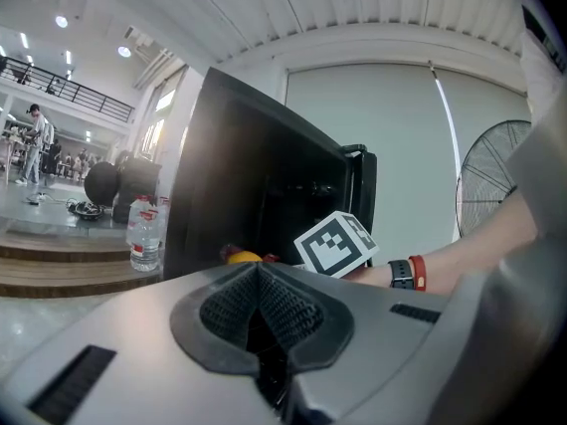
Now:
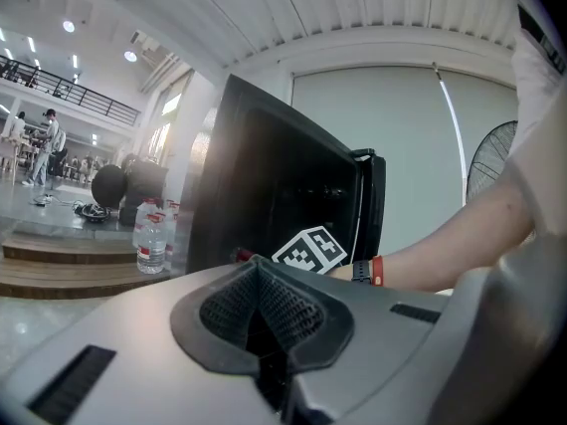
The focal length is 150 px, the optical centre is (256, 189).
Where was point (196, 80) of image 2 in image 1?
[190, 75]
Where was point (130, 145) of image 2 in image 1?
[124, 142]
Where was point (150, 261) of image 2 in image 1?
[144, 258]
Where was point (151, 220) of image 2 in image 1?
[144, 217]
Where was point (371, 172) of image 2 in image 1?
[361, 169]
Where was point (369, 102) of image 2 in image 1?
[364, 99]
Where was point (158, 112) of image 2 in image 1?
[152, 108]
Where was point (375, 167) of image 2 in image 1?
[365, 164]
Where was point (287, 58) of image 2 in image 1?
[282, 54]
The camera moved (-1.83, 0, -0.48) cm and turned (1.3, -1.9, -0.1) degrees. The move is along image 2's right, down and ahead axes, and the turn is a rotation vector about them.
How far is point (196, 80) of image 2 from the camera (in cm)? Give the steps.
In image 1: (190, 75)
Lens distortion: too large to triangulate
Depth ≈ 290.1 cm
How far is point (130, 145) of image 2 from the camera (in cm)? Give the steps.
In image 1: (124, 142)
Lens distortion: too large to triangulate
Depth ≈ 513.9 cm
